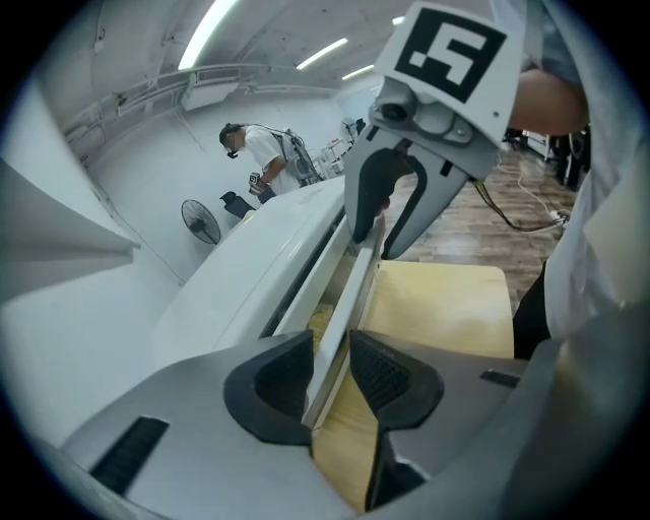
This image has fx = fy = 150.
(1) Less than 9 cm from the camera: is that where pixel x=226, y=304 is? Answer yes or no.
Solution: no
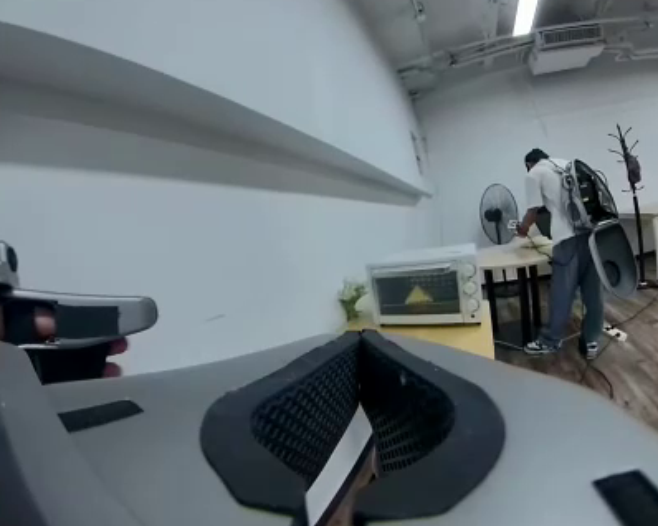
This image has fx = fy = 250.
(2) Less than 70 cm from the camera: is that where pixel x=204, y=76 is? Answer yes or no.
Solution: yes
